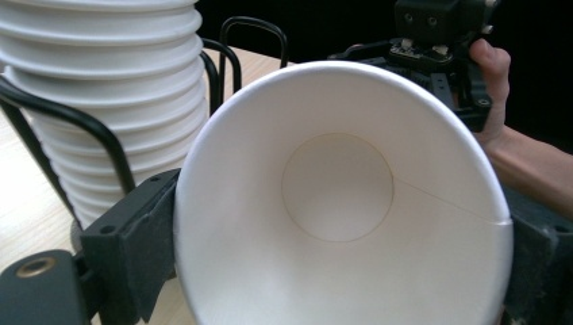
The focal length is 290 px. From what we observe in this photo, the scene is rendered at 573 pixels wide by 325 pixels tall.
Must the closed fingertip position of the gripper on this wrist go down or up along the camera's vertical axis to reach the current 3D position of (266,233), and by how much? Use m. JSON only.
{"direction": "down", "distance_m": 0.018}

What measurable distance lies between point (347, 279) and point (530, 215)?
0.178ft

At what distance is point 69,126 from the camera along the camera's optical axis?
0.124 m

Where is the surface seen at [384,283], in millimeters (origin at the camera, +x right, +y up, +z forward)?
(31, -38, 91)

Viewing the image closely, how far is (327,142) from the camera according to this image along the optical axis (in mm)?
102

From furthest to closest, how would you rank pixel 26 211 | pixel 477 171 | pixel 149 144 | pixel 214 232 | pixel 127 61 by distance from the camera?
pixel 26 211 → pixel 149 144 → pixel 127 61 → pixel 214 232 → pixel 477 171

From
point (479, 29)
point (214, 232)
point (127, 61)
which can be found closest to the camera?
point (214, 232)

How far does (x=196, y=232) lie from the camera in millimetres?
81

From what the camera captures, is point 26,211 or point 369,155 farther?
point 26,211

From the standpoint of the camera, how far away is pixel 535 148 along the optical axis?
0.834 ft

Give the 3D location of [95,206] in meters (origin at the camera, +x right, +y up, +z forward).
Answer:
(-0.103, -0.024, 0.158)

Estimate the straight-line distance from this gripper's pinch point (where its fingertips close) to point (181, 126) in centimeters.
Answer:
7.9

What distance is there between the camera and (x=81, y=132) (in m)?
0.126

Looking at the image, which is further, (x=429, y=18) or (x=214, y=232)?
(x=429, y=18)

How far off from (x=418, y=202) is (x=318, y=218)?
0.037m

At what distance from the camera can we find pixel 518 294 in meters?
0.064

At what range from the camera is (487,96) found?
0.588ft

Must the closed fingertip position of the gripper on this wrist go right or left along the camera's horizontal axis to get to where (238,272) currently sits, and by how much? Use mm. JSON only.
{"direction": "left", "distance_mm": 25}

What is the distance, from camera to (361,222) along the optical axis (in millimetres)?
109

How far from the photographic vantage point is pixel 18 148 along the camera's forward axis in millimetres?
277

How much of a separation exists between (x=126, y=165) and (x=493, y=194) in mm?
135

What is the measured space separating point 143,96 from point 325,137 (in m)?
0.081

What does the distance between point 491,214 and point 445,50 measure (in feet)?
0.601

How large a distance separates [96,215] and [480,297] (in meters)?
0.179

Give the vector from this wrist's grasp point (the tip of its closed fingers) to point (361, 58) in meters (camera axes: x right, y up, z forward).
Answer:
(0.053, 0.093, 0.133)

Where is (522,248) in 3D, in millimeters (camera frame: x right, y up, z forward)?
(51, -19, 62)

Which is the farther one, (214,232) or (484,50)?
(484,50)
